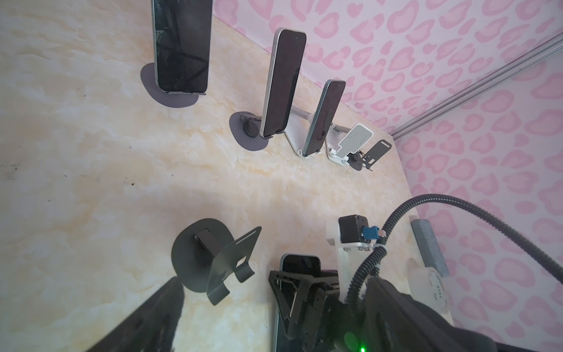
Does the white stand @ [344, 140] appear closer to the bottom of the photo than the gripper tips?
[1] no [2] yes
1
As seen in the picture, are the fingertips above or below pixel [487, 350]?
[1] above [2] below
1
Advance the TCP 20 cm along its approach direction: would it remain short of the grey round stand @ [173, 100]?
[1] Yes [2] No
1
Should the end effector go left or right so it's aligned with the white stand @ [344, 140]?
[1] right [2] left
1
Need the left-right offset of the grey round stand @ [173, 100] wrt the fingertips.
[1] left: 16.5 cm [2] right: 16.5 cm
1
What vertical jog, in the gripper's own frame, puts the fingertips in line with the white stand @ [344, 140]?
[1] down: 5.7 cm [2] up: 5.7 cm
1
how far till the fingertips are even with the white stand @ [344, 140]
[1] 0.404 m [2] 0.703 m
1
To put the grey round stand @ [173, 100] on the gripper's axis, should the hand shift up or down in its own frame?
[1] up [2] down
1
